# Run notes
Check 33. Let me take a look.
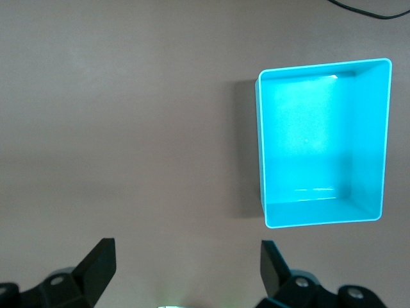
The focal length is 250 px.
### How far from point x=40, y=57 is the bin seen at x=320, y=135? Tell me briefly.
Approximately 66.6 cm.

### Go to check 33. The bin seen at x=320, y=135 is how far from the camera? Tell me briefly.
Maybe 57.7 cm.

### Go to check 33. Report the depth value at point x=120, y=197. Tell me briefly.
Around 62.6 cm.

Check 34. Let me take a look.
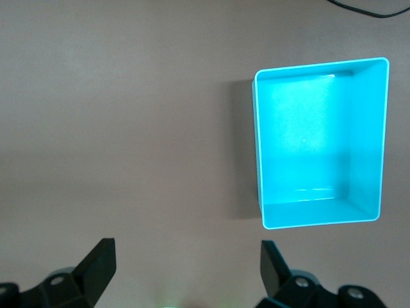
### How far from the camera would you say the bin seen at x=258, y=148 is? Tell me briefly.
Roughly 52.5 cm from the viewpoint.

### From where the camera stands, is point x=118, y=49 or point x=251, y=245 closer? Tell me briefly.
That's point x=118, y=49.

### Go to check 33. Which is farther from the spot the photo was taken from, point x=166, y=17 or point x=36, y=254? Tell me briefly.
Point x=36, y=254 sits farther back.

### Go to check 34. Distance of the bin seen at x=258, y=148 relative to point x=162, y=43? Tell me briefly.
Estimated: 30.5 cm.

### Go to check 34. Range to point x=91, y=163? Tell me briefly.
The depth is 60.3 cm.

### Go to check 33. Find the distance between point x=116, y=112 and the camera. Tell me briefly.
Approximately 57.9 cm.

